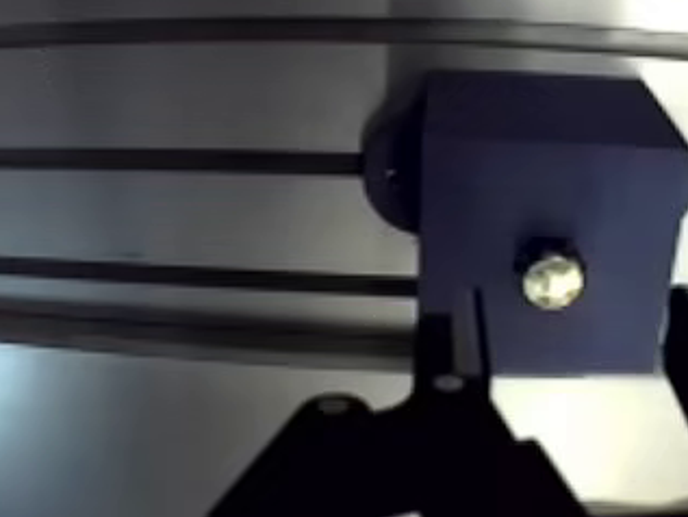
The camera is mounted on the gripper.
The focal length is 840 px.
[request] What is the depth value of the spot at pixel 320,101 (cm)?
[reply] 29 cm
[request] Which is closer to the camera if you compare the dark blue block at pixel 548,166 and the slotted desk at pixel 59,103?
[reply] the dark blue block
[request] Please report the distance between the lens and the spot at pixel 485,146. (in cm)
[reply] 22 cm
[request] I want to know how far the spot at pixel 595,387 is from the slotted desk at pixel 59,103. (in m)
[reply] 0.24 m
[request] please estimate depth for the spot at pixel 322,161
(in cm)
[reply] 31 cm
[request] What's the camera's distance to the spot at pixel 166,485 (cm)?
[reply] 38 cm
